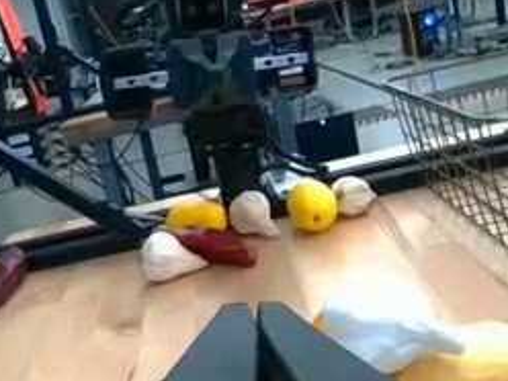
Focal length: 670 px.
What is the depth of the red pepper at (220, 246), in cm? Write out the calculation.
Actual span ≈ 7.7 cm
Endpoints: (181, 242), (254, 251)
Span in pixels = √((254 − 181)² + (251 − 242)²) = 74 px
Distance = focal length × actual span / span in pixels = 670 × 7.7 / 74 = 69.7 cm
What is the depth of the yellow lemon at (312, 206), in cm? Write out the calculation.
Actual span ≈ 5.2 cm
Endpoints: (287, 198), (336, 214)
Span in pixels = √((336 − 287)² + (214 − 198)²) = 52 px
Distance = focal length × actual span / span in pixels = 670 × 5.2 / 52 = 67.0 cm
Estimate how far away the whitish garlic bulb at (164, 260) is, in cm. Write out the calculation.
Actual span ≈ 4.8 cm
Endpoints: (145, 244), (183, 276)
Span in pixels = √((183 − 145)² + (276 − 244)²) = 50 px
Distance = focal length × actual span / span in pixels = 670 × 4.8 / 50 = 64.3 cm
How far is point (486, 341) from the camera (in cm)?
33.9
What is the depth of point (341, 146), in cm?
266.2
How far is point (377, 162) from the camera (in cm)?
80.3
